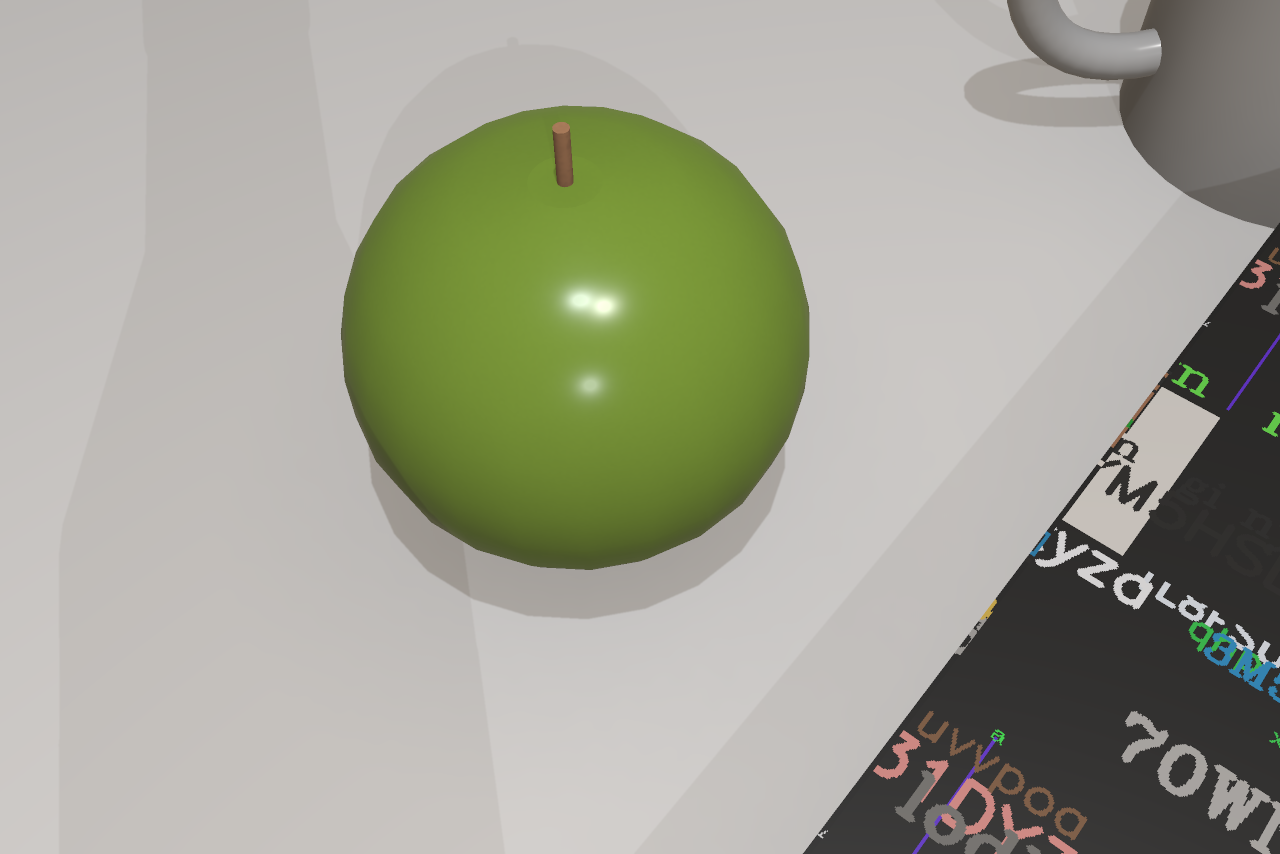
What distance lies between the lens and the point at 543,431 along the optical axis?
18.9 cm

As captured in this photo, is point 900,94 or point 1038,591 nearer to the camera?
point 1038,591

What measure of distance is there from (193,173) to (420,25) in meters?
0.071

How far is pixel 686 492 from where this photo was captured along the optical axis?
20.0 cm

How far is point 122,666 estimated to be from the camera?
22.9 cm

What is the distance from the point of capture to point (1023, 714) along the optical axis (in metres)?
0.195

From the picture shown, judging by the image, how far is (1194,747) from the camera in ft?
0.630

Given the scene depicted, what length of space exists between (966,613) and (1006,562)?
0.044 feet

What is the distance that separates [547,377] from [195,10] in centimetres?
20.7

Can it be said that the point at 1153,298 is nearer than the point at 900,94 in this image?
Yes

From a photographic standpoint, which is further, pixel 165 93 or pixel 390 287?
pixel 165 93

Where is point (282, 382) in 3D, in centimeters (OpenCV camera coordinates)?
(-7.2, -0.9, 26.6)

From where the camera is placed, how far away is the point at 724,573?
0.239 m

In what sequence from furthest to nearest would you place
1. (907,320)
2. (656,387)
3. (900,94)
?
1. (900,94)
2. (907,320)
3. (656,387)

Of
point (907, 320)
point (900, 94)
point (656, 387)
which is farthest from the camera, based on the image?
point (900, 94)

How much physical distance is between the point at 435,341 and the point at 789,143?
0.465 ft

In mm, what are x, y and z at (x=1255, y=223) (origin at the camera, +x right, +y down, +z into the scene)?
(134, -44, 289)

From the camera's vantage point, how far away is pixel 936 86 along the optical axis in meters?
0.317

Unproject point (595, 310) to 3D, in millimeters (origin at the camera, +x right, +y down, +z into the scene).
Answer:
(-6, -16, 187)

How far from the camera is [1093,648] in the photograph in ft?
0.662

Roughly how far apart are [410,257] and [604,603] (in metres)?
0.074

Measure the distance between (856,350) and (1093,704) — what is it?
9.5cm

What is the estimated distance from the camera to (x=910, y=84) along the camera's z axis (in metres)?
0.318
